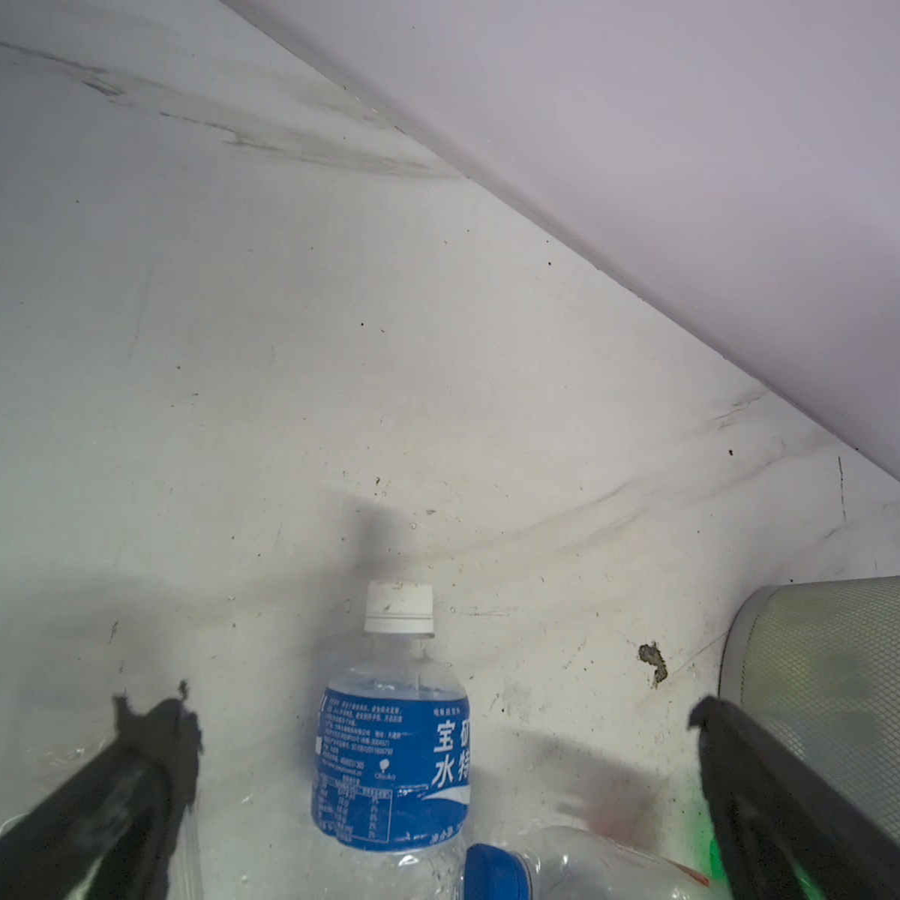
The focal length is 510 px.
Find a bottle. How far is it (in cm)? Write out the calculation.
Position in the image: (391, 742)
Opposite edges: (316, 738), (470, 743)
Apparent size = √((470 - 316)² + (743 - 738)²) = 154 px
Real size ≈ 6.1 cm
Depth = focal length × real size / apparent size = 510 × 6.1 / 154 = 20.2 cm
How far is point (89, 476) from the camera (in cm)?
20.5
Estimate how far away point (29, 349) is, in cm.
20.4
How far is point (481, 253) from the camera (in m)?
0.346
